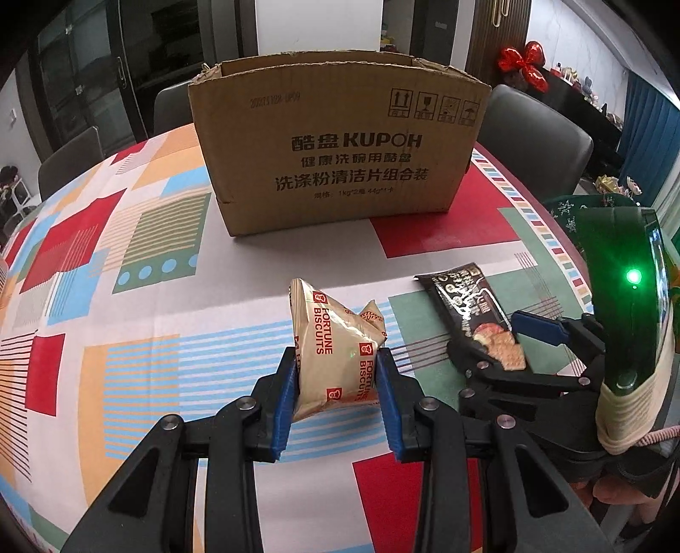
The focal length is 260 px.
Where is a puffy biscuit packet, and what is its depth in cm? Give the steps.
Position in the image: (338, 342)
Edge pixels: (295, 350), (377, 348)
Size in the image = √((377 − 295)² + (350 − 348)²) = 82 px
Real size ≈ 3.5 cm
Distance from the camera = focal length × real size ÷ size in the image = 260 × 3.5 ÷ 82 = 11.1 cm
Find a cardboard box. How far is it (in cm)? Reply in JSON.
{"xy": [305, 137], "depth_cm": 16.1}
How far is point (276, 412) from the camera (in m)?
0.07
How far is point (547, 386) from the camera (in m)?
0.09
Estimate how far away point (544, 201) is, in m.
0.48
